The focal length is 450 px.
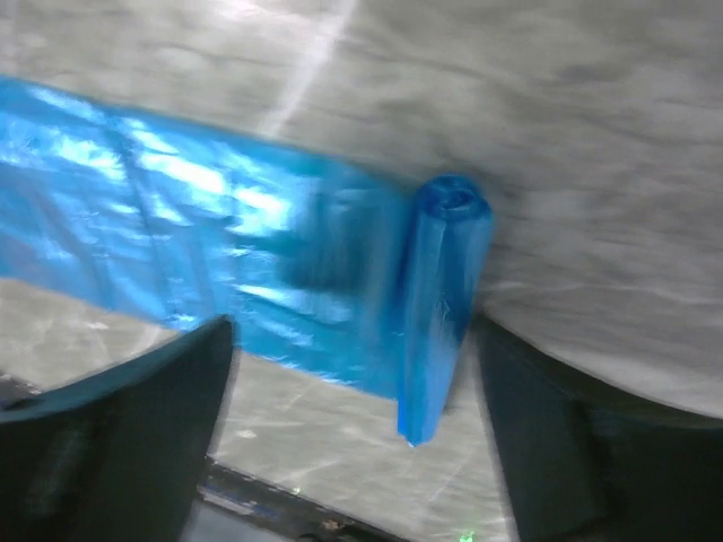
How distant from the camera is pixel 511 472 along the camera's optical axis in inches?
4.42

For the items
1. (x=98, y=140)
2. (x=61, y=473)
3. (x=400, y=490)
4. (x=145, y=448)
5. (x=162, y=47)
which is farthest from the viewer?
(x=400, y=490)

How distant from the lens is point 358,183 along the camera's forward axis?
12.6 centimetres

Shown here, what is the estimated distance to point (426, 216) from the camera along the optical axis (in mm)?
115

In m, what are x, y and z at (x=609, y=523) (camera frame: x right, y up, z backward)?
(0.038, -0.040, -0.069)

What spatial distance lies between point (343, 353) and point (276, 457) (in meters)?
0.144

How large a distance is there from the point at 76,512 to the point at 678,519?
0.292ft

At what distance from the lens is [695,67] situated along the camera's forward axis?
0.280 feet

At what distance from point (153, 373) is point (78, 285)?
0.492 feet

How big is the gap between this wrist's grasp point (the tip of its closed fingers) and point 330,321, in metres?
0.025

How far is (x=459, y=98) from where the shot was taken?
0.335 ft

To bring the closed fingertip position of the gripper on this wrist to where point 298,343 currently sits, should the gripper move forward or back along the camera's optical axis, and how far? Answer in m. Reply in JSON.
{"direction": "forward", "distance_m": 0.040}

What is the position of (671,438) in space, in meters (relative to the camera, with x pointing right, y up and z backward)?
(0.036, -0.020, -0.052)

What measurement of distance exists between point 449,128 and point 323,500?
294 mm

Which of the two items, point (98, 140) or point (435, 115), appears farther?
point (98, 140)

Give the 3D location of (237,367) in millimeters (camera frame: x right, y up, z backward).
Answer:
(-66, -49, -220)

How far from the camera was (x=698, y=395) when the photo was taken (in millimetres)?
143

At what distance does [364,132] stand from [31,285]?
0.688ft

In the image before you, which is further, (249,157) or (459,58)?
(249,157)

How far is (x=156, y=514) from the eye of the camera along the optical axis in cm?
9.6

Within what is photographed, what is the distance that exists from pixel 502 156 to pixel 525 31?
1.11 inches

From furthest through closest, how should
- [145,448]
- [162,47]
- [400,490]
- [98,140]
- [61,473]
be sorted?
[400,490] > [98,140] > [162,47] > [145,448] > [61,473]

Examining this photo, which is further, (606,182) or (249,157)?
(249,157)

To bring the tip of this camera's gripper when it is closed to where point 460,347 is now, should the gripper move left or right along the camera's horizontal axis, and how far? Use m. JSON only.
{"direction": "right", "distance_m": 0.035}

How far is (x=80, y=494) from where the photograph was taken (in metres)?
0.072

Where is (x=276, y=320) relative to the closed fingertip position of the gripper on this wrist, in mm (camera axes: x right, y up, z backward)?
(-33, -3, -33)

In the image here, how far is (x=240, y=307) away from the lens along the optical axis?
184mm
